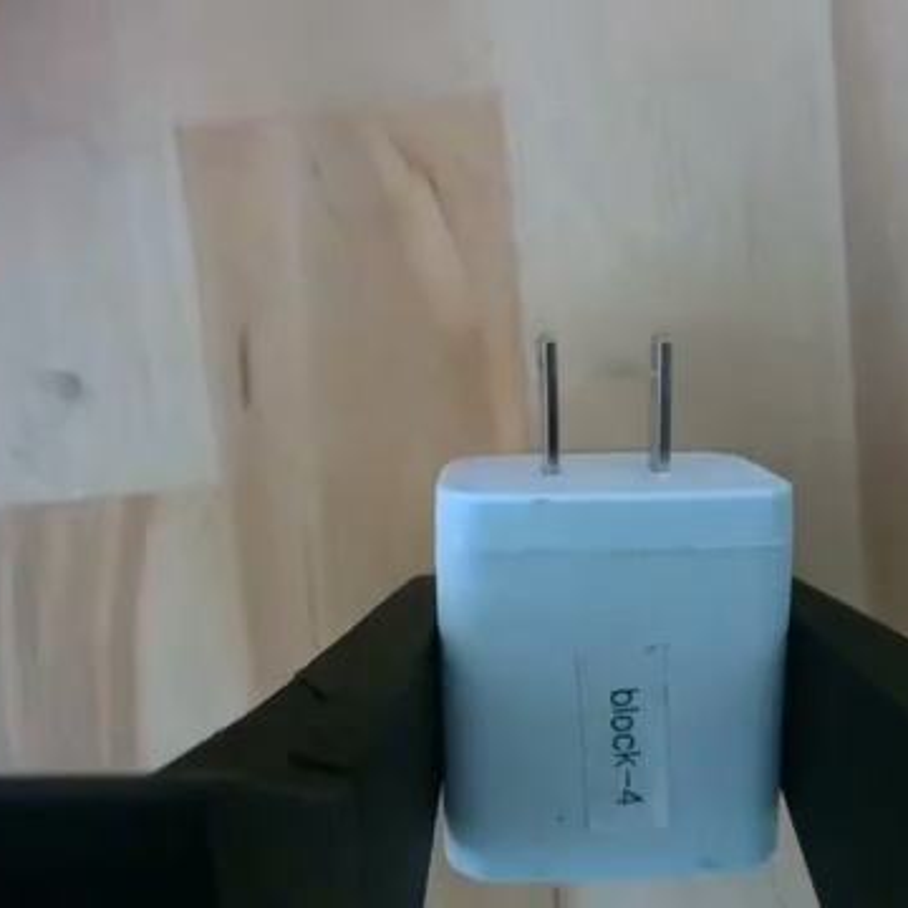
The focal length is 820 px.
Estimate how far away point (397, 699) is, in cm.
7.1
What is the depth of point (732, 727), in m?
0.08
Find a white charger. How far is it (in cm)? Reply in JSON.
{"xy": [611, 553], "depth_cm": 7.9}
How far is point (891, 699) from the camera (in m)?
0.07
